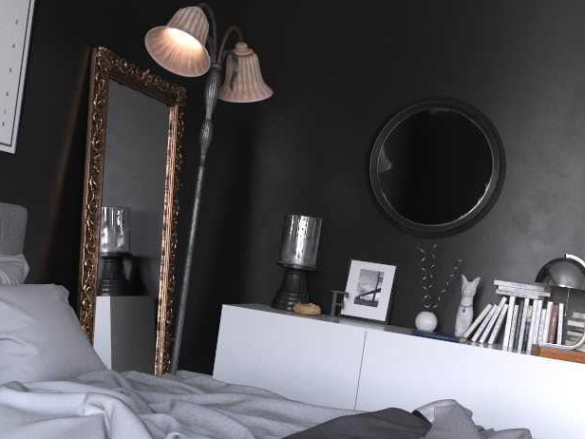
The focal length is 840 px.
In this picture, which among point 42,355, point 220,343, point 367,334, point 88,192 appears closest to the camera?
point 42,355

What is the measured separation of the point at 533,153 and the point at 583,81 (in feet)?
1.77

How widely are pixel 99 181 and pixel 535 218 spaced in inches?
104

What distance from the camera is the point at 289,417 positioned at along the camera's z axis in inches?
116

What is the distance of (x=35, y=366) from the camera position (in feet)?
10.1

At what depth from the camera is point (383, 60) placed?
18.6 feet

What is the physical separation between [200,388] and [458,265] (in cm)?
255

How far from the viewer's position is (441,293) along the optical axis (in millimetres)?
5133

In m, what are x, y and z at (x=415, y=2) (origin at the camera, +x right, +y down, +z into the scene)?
(0.82, -1.43, 5.64)

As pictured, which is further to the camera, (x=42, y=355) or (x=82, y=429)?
(x=42, y=355)

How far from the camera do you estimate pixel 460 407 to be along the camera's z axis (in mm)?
3075

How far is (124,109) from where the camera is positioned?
4.86 m

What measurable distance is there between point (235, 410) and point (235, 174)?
129 inches

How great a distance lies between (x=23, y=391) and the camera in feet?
7.76

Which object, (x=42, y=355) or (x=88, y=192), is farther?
(x=88, y=192)

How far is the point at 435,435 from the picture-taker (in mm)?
2801

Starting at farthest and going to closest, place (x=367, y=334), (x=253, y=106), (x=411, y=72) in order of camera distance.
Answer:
(x=253, y=106)
(x=411, y=72)
(x=367, y=334)

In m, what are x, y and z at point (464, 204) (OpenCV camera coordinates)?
(1.11, -0.10, 5.38)

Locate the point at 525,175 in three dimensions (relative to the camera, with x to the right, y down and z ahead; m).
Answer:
(1.48, -0.28, 5.30)

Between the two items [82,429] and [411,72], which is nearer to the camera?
[82,429]

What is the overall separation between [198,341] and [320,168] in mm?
1492

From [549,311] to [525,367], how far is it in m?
0.47

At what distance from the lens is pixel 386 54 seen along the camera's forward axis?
567 cm
